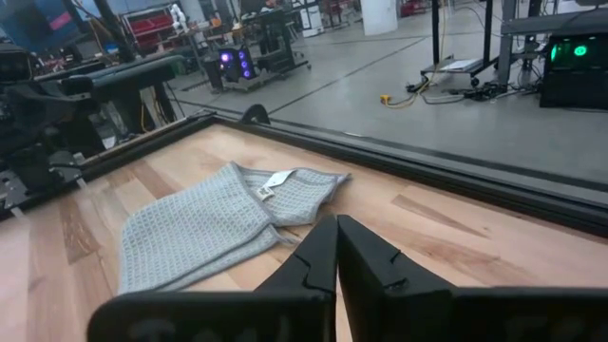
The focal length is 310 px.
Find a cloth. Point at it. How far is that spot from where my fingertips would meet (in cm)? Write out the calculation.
Where the fingertips would meet: pixel (334, 225), depth ≈ 10.9 cm
Cloth: pixel (205, 228), depth ≈ 37.2 cm
Ahead = object depth - fingertip depth = 37.2 - 10.9 = 26.3 cm
Right of the fingertips ≈ -13.0 cm
Down from the fingertips ≈ 4.8 cm
Total distance = √(ahead² + right² + down²) = √(26.3² + (-13.0)² + 4.8²) = 29.7 cm
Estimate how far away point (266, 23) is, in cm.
477.3
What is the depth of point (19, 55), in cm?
44.2
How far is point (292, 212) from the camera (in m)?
0.35
